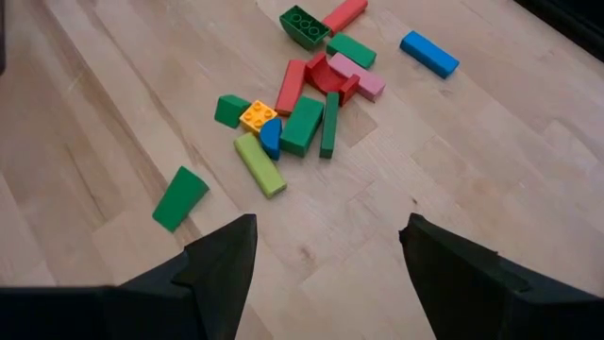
larger camera distance the green block near (187, 188) or the blue block near (425, 51): the blue block
range to the yellow studded square near (259, 113): 14 inches
